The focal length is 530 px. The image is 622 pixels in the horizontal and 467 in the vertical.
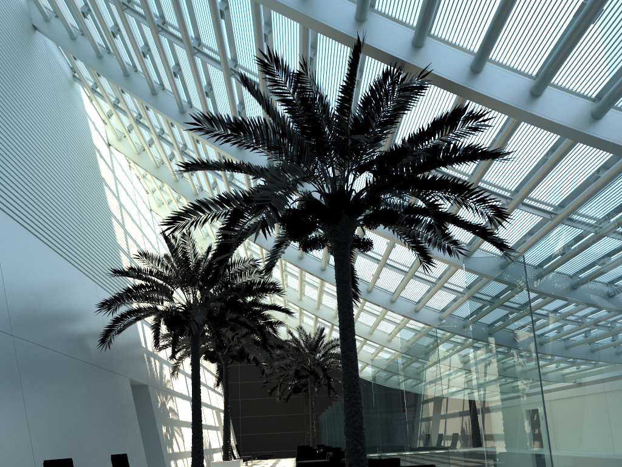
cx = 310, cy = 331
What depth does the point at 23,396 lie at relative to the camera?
8.72 m

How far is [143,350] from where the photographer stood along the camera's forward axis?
17.5 metres

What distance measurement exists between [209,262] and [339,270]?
6.29 meters

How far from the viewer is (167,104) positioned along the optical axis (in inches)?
570

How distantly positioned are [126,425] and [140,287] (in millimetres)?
3557

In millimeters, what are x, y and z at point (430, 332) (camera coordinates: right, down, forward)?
(1621, 10, 7155)

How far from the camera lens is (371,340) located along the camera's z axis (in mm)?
25721

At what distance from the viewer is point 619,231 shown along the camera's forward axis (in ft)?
10.2

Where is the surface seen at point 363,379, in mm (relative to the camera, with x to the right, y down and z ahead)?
(1262, 1127, 12716)

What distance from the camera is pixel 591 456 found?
351cm

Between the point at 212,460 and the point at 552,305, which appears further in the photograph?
the point at 212,460

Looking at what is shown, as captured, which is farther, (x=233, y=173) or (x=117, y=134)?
(x=117, y=134)

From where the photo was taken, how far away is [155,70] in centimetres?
1411

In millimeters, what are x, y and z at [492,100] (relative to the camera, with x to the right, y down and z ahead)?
(2718, -3467, 7938)

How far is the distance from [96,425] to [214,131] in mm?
7194

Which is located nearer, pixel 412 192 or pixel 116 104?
pixel 412 192

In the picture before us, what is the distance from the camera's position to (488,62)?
800 centimetres

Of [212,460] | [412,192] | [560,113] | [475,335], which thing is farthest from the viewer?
[212,460]

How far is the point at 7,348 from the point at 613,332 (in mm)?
8684

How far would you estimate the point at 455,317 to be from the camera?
631 centimetres

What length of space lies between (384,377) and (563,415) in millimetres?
6044

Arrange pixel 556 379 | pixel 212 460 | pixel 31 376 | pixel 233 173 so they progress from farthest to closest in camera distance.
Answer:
pixel 212 460 → pixel 233 173 → pixel 31 376 → pixel 556 379

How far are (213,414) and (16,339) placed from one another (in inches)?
829
